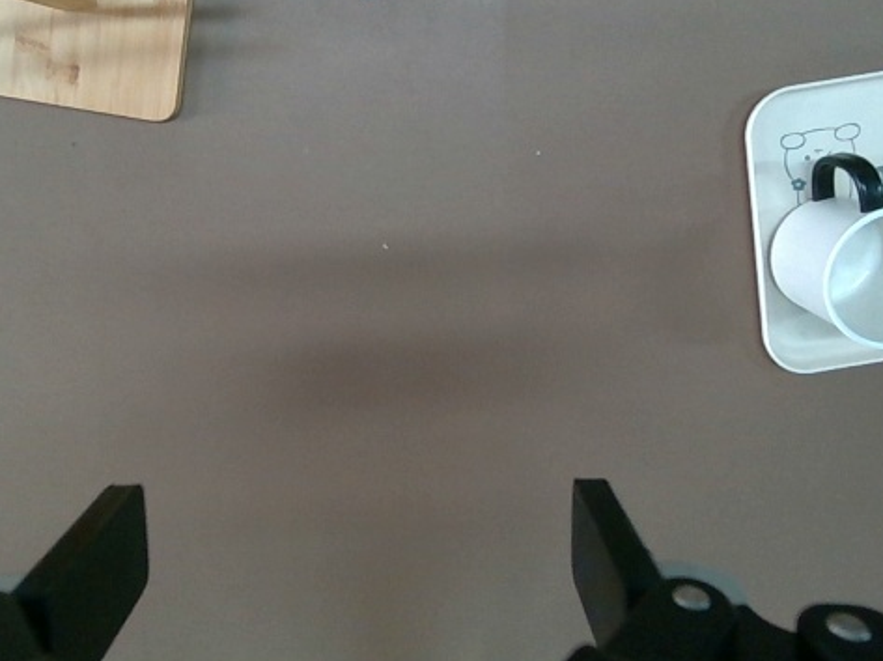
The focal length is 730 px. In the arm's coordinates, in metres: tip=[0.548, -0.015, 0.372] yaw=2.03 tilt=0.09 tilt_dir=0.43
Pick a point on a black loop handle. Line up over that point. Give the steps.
Black loop handle: pixel (870, 187)
Spot straight below the gripper: (396, 217)
Gap right in the picture ≈ 0.308 m
Gap up in the picture ≈ 0.026 m
Picture right, in the arm's axes = (cos(yaw), sin(yaw)) = (cos(2.03), sin(2.03)) = (-0.443, 0.896)
Picture up, in the arm's axes = (-sin(yaw), cos(yaw)) = (-0.896, -0.443)
Move = gap right * picture right + gap up * picture up = 0.308 * (-0.443, 0.896) + 0.026 * (-0.896, -0.443) = (-0.160, 0.264) m
New position = tip + move = (0.548, -0.015) + (-0.160, 0.264) = (0.388, 0.249) m
Length of the move = sqrt((-0.160)^2 + 0.264^2) = 0.309 m
Lined up before the move (within 0.02 m)? 0.309 >= 0.02, so no
